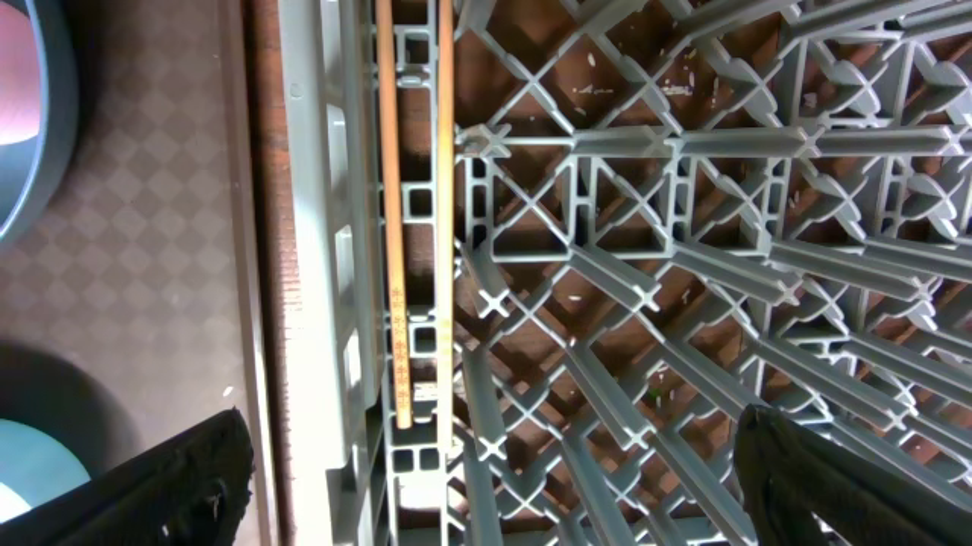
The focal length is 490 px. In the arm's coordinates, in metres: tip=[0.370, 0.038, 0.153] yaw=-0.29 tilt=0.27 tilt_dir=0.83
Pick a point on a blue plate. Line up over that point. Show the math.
Blue plate: at (35, 160)
Spot straight below the gripper: (447, 290)
Offset right in the picture ≈ -0.148 m
Offset up in the picture ≈ 0.057 m
Picture right, in the arm's axes = (cos(yaw), sin(yaw)) = (cos(-0.29), sin(-0.29)) = (0.958, -0.286)
Picture up, in the arm's axes = (-sin(yaw), cos(yaw)) = (0.286, 0.958)
Move = offset right * picture right + offset up * picture up = -0.148 * (0.958, -0.286) + 0.057 * (0.286, 0.958) = (-0.125, 0.097) m
Target = tip + move = (0.370, 0.038) + (-0.125, 0.097) = (0.245, 0.135) m
Length of the move = sqrt((-0.125)^2 + 0.097^2) = 0.158 m
Already lined up (within 0.02 m)? 0.158 >= 0.02, so no
